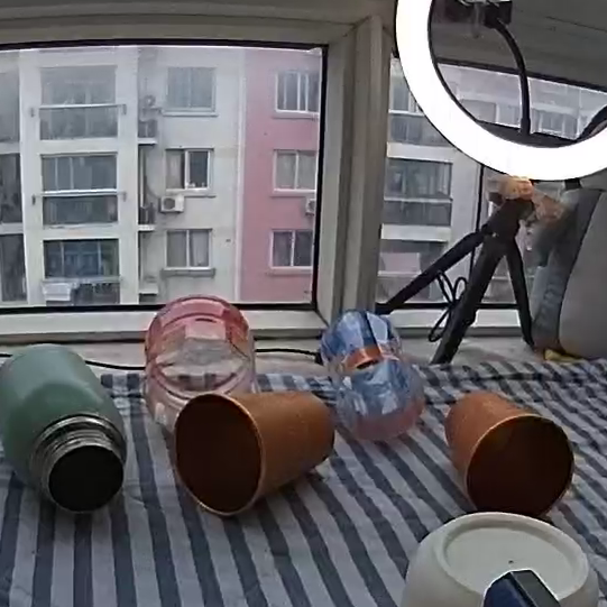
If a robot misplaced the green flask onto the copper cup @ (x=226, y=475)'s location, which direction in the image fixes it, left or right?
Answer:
Left.
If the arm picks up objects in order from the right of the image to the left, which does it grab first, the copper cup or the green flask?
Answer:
The copper cup.
